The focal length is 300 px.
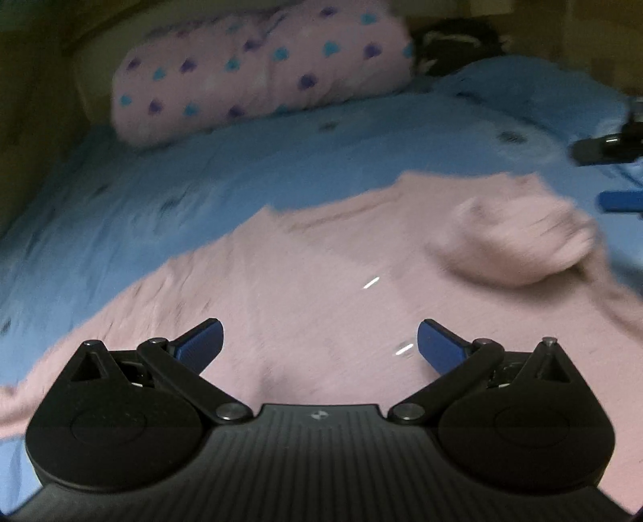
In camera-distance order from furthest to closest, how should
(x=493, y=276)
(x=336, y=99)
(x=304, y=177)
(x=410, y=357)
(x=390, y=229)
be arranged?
(x=336, y=99) → (x=304, y=177) → (x=390, y=229) → (x=493, y=276) → (x=410, y=357)

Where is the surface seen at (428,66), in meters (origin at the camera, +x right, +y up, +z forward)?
(0.425, 0.740, 0.981)

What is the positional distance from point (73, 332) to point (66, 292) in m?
0.136

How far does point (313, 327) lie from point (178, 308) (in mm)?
130

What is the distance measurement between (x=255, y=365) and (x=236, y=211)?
0.242 metres

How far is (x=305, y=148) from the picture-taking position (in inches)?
20.86

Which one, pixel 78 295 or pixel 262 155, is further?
pixel 262 155

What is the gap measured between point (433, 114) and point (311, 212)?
44.1cm

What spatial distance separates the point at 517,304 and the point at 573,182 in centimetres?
28.4

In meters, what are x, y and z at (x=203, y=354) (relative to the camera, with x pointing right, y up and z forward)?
(-0.052, -0.045, 0.119)

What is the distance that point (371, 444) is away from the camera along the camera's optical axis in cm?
5.0

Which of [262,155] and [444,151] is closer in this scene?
[444,151]

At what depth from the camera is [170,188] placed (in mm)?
513

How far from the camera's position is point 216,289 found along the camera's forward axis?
0.893ft

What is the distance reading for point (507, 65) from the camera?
610 millimetres

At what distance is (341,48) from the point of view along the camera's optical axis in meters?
0.644

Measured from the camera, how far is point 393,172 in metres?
0.402

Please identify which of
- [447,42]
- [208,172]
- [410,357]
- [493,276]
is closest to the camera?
[410,357]

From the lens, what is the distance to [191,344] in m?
0.109

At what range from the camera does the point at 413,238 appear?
0.937 ft

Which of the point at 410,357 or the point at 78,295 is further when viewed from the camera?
the point at 78,295

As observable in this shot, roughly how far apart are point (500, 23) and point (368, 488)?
1496 millimetres

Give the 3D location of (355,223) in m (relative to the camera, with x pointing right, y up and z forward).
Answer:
(0.036, 0.029, 0.321)
